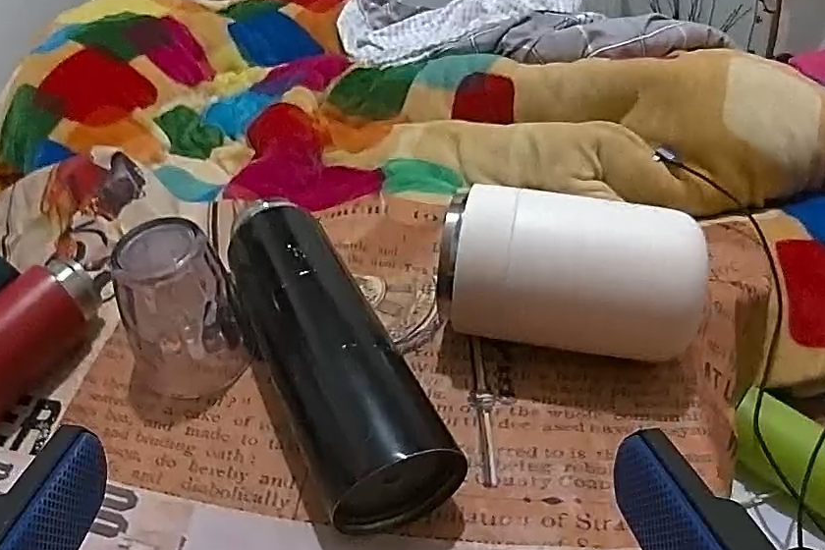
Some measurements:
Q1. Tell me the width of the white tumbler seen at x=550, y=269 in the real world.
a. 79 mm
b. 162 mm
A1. a.

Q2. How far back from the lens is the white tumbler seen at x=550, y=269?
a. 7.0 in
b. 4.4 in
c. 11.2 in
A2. c.

